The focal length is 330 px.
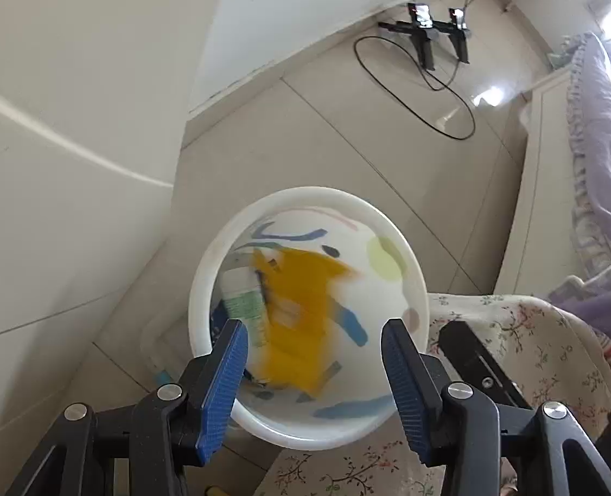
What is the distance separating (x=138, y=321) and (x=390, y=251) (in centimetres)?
37.6

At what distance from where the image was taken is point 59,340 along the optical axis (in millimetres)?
230

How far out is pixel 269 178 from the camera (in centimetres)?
59.3

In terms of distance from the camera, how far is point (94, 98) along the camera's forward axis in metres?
0.10

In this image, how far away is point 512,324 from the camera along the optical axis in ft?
0.98

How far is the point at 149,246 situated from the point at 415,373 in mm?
387

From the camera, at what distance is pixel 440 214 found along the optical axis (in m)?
0.78

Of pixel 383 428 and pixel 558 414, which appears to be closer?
pixel 558 414

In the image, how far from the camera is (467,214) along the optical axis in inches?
32.44

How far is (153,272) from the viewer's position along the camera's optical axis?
468 mm

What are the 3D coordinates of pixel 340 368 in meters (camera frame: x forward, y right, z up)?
(0.319, 0.035, -0.122)

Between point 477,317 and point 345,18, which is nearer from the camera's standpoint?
point 477,317

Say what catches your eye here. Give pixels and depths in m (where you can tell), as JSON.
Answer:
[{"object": "bottle", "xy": [245, 300]}, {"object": "white bin", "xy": [218, 257], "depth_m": 0.204}, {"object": "blurred yellow wrapper", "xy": [297, 311]}]

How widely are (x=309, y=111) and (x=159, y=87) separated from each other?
57.8cm

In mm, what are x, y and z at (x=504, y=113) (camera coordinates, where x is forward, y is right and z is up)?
(1112, 815, 555)

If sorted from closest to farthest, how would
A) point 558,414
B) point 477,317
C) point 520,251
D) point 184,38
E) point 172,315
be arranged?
point 558,414 → point 184,38 → point 477,317 → point 172,315 → point 520,251

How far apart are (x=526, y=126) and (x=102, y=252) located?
63.45 inches

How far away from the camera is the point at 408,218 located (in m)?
0.72
